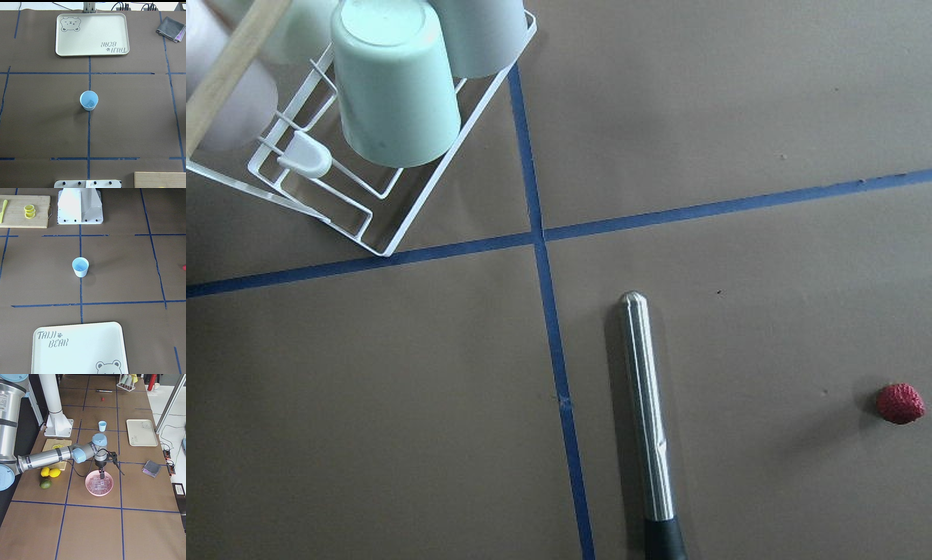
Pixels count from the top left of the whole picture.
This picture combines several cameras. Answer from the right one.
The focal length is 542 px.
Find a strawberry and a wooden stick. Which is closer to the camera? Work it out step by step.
Strawberry: pixel (902, 402), depth ≈ 40.2 cm
Wooden stick: pixel (233, 63), depth ≈ 27.5 cm
Comparison: 27.5 < 40.2
Answer: wooden stick
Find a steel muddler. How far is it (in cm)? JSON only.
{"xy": [647, 408], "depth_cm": 40.9}
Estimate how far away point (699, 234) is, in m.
0.433
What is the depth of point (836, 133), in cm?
43.6
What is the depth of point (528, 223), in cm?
43.4
